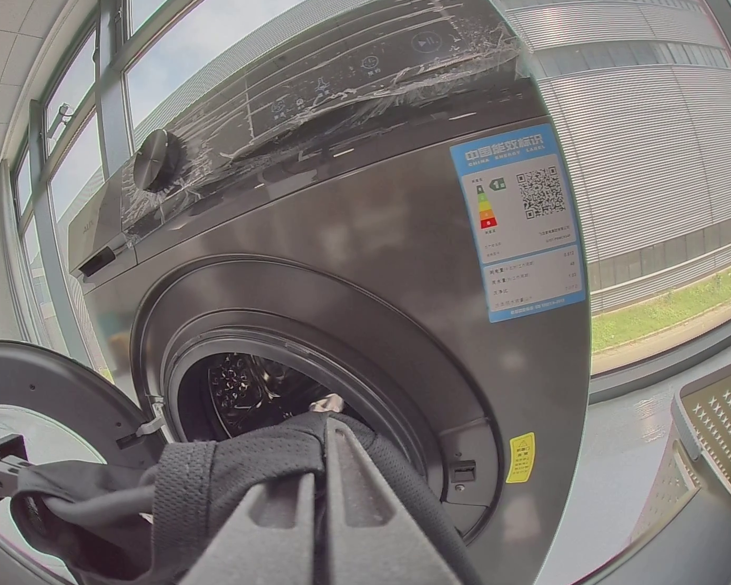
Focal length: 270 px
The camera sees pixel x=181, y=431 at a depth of 0.290 m.
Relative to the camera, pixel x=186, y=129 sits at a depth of 0.177 m.
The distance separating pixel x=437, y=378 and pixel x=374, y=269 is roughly 0.090 m.
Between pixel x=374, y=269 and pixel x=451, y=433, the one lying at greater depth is pixel x=451, y=433.
